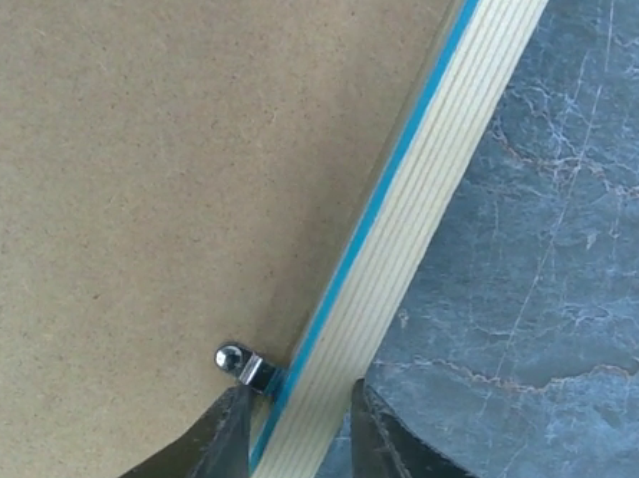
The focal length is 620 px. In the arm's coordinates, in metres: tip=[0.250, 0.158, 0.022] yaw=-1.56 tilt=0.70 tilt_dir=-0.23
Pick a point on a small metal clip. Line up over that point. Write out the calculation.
Small metal clip: at (239, 359)
Spot straight below the gripper: (298, 399)
Gap right in the image: about -0.013 m
Gap up in the image: about 0.007 m
Image right, in the arm's axes = (cos(yaw), sin(yaw)) = (cos(-1.56), sin(-1.56)) = (0.011, -1.000)
Image up, in the arm's axes = (-sin(yaw), cos(yaw)) = (1.000, 0.011)
Move = gap right * image right + gap up * image up = -0.013 * (0.011, -1.000) + 0.007 * (1.000, 0.011) = (0.007, 0.013) m
New position = tip + move = (0.250, 0.158) + (0.007, 0.013) = (0.257, 0.171) m
Distance to move = sqrt(0.007^2 + 0.013^2) = 0.015 m
Lined up before moving (within 0.02 m)? 0.015 < 0.02, so yes
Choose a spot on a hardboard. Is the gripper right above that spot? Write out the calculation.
Hardboard: at (36, 172)
Spot straight below the gripper: (298, 399)
Gap right in the image: about -0.057 m
Gap up in the image: about 0.054 m
Image right, in the arm's axes = (cos(yaw), sin(yaw)) = (cos(-1.56), sin(-1.56)) = (0.011, -1.000)
Image up, in the arm's axes = (-sin(yaw), cos(yaw)) = (1.000, 0.011)
Move = gap right * image right + gap up * image up = -0.057 * (0.011, -1.000) + 0.054 * (1.000, 0.011) = (0.053, 0.058) m
New position = tip + move = (0.250, 0.158) + (0.053, 0.058) = (0.303, 0.216) m
Distance to move = sqrt(0.053^2 + 0.058^2) = 0.079 m
Lined up (within 0.02 m)? 0.079 >= 0.02, so no
